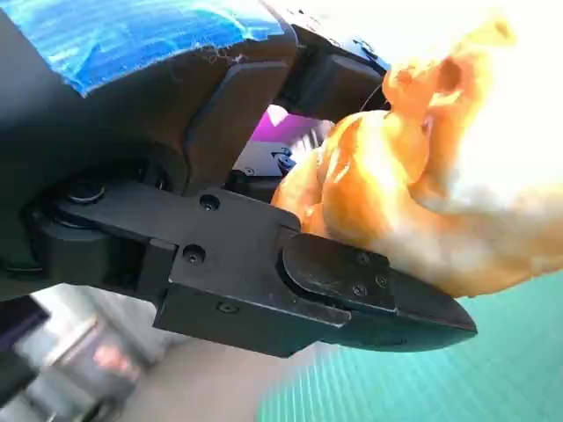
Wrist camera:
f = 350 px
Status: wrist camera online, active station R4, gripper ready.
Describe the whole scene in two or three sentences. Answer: A black mechanical gripper with a patch of blue tape fills the left and upper part of the view, next to a shiny, lumpy orange object with pale areas. A ribbed green surface lies below at the right. The background at the lower left is blurry, and the upper right is very bright.
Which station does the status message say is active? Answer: Station R4
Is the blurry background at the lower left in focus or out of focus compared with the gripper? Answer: It is out of focus compared with the gripper.
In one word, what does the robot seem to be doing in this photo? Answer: Grasping
What is the distance between the camera and the spot at (396, 201) (meters)? Digits only. Answer: 0.085
